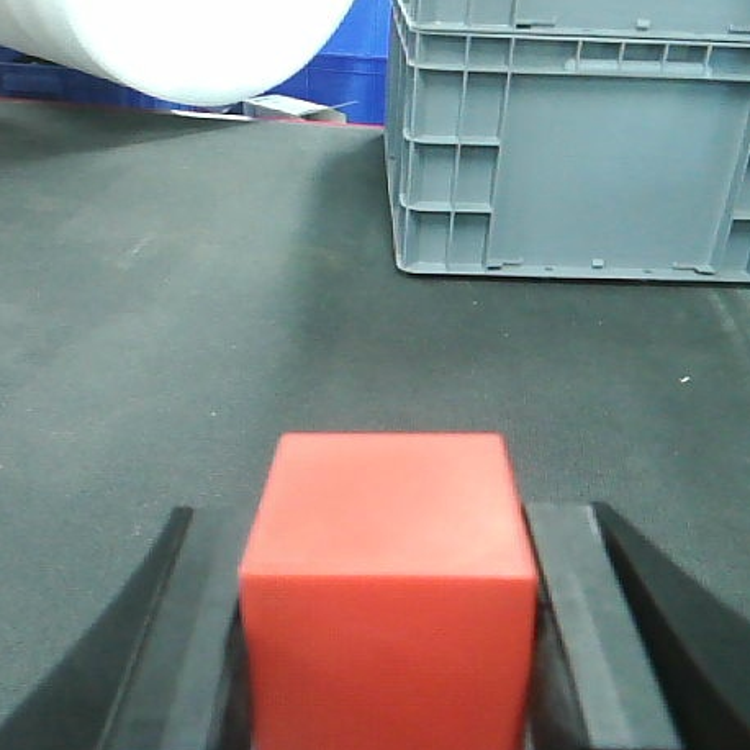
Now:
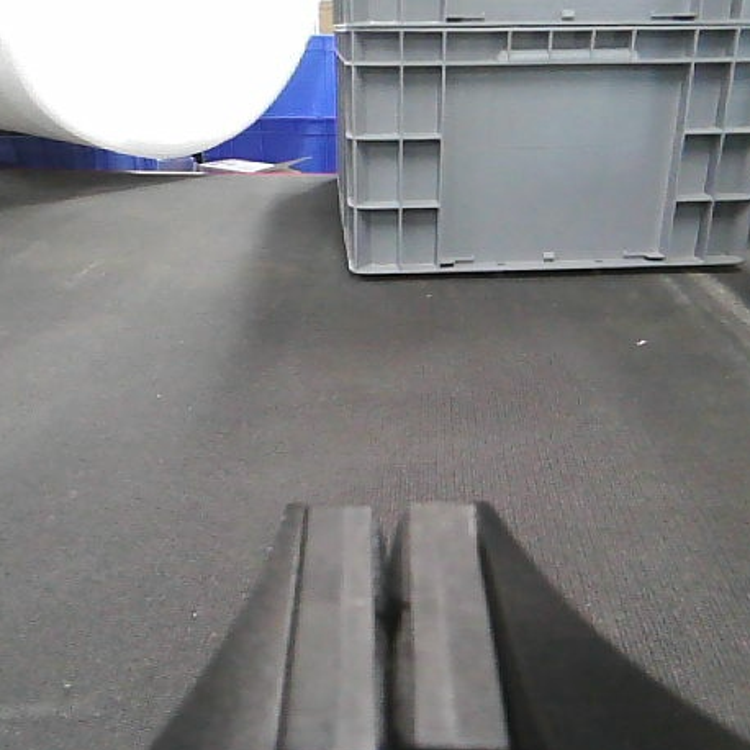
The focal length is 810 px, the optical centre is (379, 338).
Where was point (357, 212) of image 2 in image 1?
[409, 211]
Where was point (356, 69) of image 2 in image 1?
[418, 71]
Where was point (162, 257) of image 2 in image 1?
[212, 233]
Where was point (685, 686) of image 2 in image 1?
out of view
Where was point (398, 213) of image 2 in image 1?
[450, 216]
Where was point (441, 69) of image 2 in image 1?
[506, 76]
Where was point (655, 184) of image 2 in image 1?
[714, 198]
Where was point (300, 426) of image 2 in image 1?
hidden
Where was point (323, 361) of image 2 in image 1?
[370, 380]
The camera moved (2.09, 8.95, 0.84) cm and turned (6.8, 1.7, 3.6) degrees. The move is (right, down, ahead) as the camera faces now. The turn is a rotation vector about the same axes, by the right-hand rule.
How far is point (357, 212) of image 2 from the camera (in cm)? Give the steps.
Same point in image 1: (409, 211)
Lens distortion: small
Corrected for the turn = (409, 211) rotated by (-6.8, -1.7, -3.6) degrees = (380, 307)
Shift in y = 307 - 212 = 95 px
Pixels from centre = 307 - 338 = -31 px
Depth = (focal length * move down - pixels from centre * move ahead) / shift = (810 * 8.95 - (-31) * 0.84) / 95 = (7249.5 - (-26.04)) / 95 = 7275.54 / 95 = 76.6 cm
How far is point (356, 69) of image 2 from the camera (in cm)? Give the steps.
Same point in image 1: (418, 71)
Lens distortion: small
Corrected for the turn = (418, 71) rotated by (-6.8, -1.7, -3.6) degrees = (380, 173)
Shift in y = 173 - 69 = 104 px
Pixels from centre = 173 - 338 = -165 px
Depth = (focal length * move down - pixels from centre * move ahead) / shift = (810 * 8.95 - (-165) * 0.84) / 104 = (7249.5 - (-138.6)) / 104 = 7388.1 / 104 = 71.0 cm
